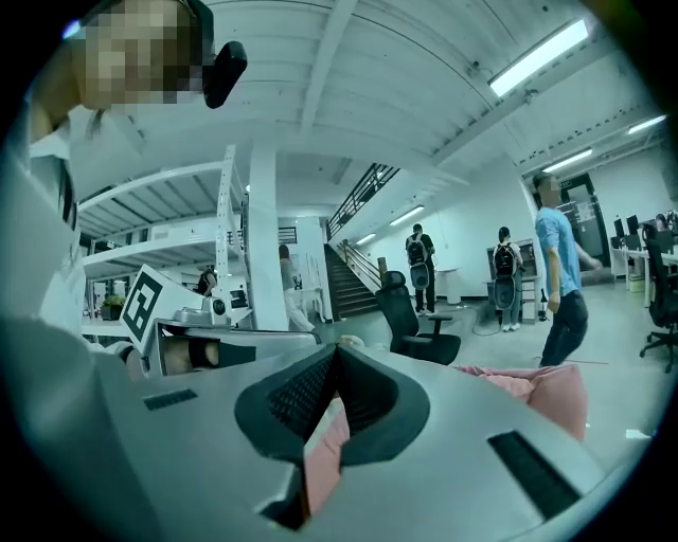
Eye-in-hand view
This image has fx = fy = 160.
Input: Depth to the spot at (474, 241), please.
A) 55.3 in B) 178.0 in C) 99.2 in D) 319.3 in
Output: C) 99.2 in
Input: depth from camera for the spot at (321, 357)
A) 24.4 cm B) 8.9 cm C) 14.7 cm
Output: B) 8.9 cm
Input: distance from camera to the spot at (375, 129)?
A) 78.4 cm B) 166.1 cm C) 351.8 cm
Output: B) 166.1 cm
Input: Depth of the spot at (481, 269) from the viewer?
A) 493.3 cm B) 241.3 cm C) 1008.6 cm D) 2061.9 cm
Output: B) 241.3 cm
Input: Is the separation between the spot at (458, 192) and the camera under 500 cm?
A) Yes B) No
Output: A) Yes
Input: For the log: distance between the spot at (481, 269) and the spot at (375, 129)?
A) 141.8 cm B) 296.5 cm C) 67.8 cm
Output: B) 296.5 cm
